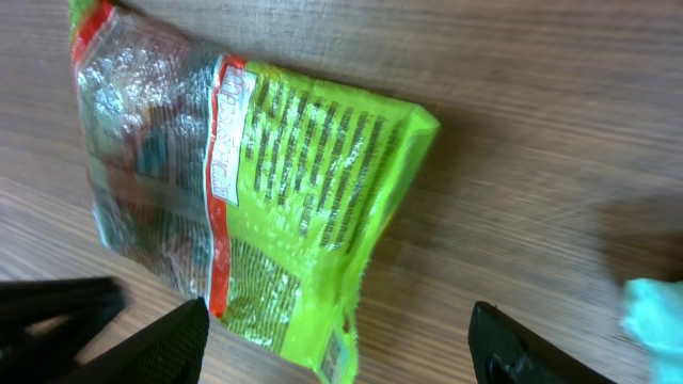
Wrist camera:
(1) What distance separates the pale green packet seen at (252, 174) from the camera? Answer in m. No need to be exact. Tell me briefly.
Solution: Somewhere near 0.12 m.
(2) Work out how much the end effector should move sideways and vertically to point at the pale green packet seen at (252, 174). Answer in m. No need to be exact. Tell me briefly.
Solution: That's 0.03 m to the left and 0.03 m up.
